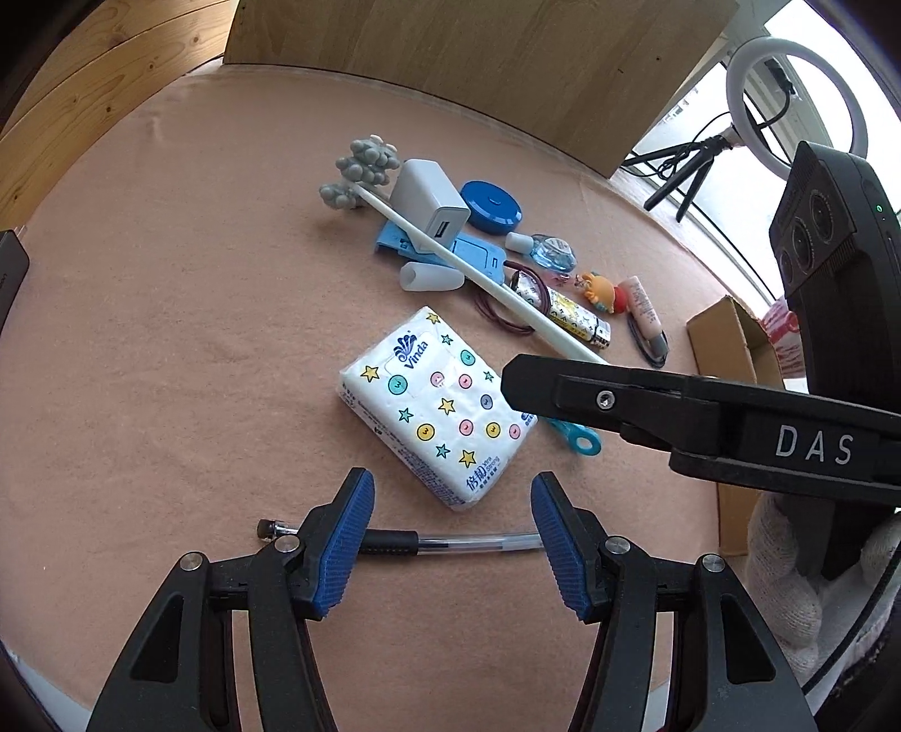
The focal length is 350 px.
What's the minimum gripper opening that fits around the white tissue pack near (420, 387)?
approximately 7.1 cm

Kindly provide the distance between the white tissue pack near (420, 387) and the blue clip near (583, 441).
approximately 10.7 cm

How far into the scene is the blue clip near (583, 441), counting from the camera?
approximately 18.7 cm

